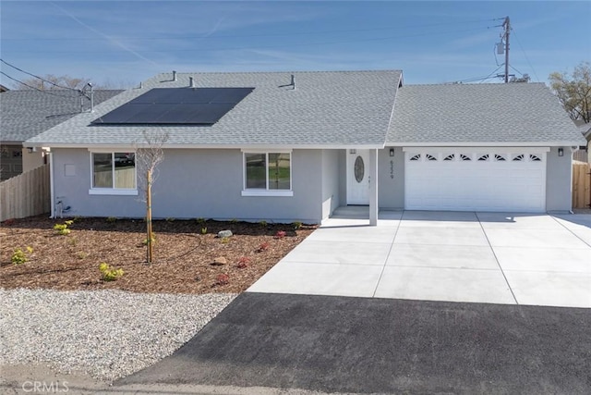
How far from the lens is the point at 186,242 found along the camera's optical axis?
12664 millimetres

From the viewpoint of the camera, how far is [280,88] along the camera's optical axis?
20.0m

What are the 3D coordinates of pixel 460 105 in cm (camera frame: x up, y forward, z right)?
(340, 1981, 613)

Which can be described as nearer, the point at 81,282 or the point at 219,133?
the point at 81,282

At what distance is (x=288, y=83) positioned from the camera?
811 inches

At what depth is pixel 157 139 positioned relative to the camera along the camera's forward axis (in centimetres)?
1538

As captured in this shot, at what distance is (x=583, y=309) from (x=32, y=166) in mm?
20853

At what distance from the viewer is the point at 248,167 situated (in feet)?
51.3

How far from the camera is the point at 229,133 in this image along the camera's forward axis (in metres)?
15.6

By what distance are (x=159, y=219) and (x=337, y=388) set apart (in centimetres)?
1183

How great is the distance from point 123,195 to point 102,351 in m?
10.7

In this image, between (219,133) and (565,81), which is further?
(565,81)

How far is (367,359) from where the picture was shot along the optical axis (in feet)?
18.9

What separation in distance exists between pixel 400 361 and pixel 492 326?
1.69 meters

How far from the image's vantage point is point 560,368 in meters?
5.45

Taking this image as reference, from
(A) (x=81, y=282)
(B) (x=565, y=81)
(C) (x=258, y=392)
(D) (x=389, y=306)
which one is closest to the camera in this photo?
(C) (x=258, y=392)

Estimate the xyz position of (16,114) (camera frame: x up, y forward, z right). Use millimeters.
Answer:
(3646, 23375, -12255)

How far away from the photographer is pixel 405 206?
17938 mm

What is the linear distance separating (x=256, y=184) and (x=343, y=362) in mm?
10268

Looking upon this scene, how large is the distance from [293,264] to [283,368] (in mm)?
4800

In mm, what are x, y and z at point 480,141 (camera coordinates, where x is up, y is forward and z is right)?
(1729, 16625, 5777)

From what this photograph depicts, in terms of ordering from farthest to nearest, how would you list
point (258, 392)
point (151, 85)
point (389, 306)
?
1. point (151, 85)
2. point (389, 306)
3. point (258, 392)
